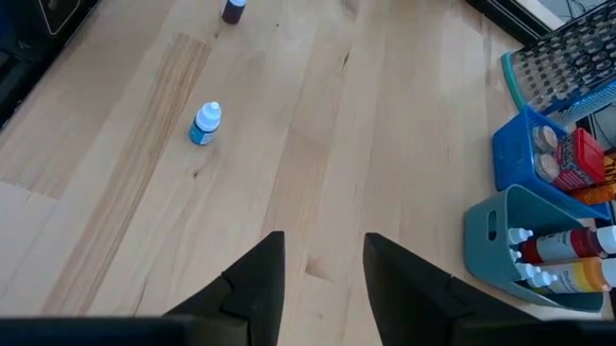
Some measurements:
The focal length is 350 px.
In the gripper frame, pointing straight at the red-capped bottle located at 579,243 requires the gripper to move down.
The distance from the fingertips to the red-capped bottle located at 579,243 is 40cm.
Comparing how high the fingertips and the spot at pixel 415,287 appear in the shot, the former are higher.
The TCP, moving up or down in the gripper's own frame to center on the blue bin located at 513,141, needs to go 4cm down.
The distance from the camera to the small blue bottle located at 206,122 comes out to 26cm.
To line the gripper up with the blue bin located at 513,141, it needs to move 27cm right.
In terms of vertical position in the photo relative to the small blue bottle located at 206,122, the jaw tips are further down.
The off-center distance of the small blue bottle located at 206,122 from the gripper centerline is 8cm left.
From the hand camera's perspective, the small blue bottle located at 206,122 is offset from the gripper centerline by 1cm up.
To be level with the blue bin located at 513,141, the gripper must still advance 34cm.
